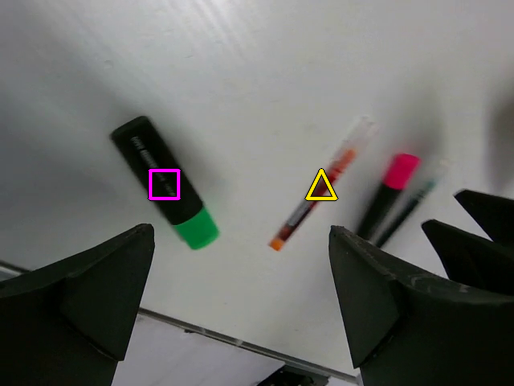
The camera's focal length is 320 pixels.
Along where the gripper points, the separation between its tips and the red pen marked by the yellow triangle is 10 cm.
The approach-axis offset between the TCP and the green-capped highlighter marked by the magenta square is 5 cm.
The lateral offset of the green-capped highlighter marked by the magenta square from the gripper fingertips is 5 cm to the left.
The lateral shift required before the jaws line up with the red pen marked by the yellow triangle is 7 cm to the right.
